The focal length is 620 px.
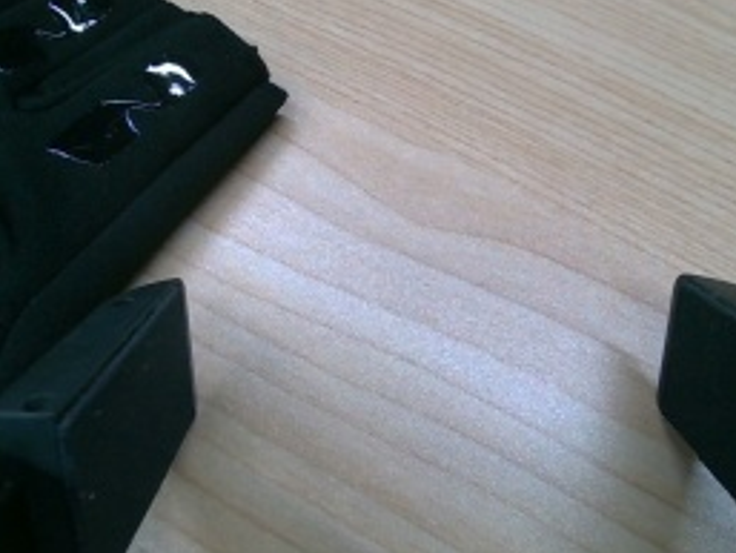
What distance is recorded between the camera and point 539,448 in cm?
10.3

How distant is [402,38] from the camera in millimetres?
148

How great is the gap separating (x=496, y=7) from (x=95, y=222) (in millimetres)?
108

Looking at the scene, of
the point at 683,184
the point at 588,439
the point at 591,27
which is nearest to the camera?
the point at 588,439

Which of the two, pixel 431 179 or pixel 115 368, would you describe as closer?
pixel 115 368

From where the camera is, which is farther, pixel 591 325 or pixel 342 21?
pixel 342 21

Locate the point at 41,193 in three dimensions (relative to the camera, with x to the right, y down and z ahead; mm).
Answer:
(-56, -14, 107)

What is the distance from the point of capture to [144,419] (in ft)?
0.25

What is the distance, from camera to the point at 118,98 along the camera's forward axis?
12.2cm

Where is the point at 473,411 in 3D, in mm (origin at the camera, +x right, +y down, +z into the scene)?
(18, 23, 105)

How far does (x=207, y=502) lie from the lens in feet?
0.32

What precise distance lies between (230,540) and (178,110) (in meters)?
0.08

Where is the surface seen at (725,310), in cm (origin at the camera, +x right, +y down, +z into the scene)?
(4.6, 0.4, 7.8)

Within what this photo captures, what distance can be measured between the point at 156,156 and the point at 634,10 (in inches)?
4.71

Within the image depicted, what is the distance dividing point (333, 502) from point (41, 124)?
8.9 centimetres

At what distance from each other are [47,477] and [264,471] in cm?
4.4

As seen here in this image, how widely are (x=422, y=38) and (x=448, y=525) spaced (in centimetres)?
10.8

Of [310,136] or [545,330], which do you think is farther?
[310,136]

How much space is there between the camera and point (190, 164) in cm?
12.1

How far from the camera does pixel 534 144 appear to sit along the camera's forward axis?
0.436 feet

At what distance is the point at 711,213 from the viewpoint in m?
0.12

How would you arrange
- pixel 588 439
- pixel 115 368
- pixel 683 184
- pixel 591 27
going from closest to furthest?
pixel 115 368
pixel 588 439
pixel 683 184
pixel 591 27

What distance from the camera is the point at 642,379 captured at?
0.11m
